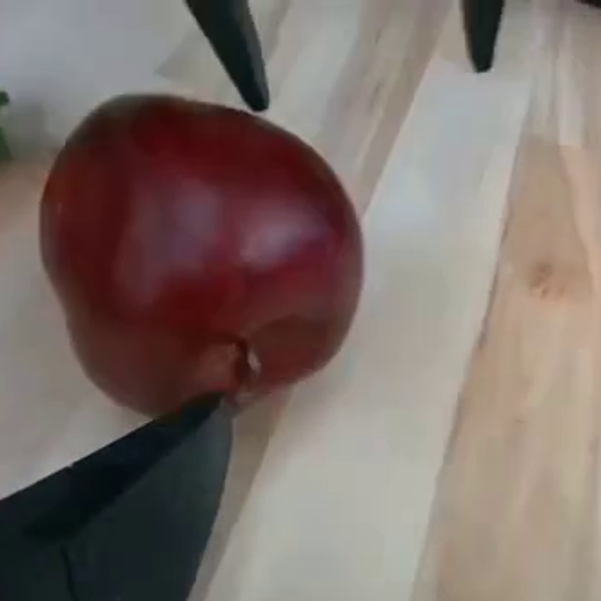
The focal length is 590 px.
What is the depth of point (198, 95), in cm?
21.0
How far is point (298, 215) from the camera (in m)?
0.11
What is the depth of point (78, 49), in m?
0.21
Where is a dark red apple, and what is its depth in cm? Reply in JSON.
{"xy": [200, 229], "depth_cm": 10.5}
